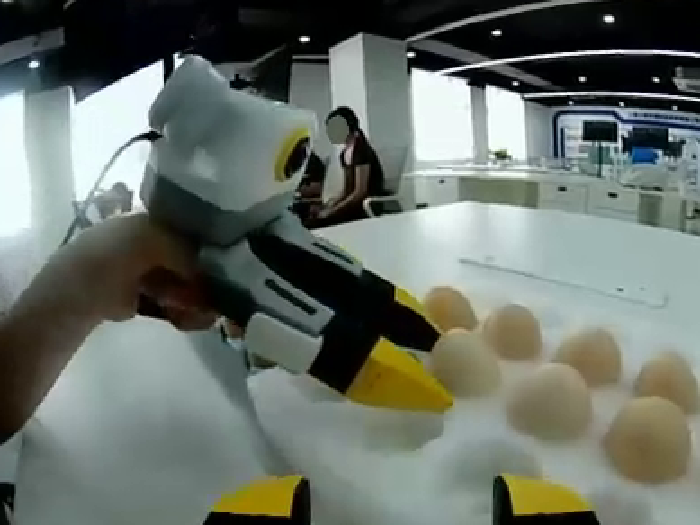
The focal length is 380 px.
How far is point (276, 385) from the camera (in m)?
0.21
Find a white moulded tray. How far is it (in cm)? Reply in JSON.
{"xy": [358, 470], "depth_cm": 14.9}
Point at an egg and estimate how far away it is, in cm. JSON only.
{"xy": [463, 364], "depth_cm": 19.3}
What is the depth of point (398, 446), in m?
0.16
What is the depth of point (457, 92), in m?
5.33
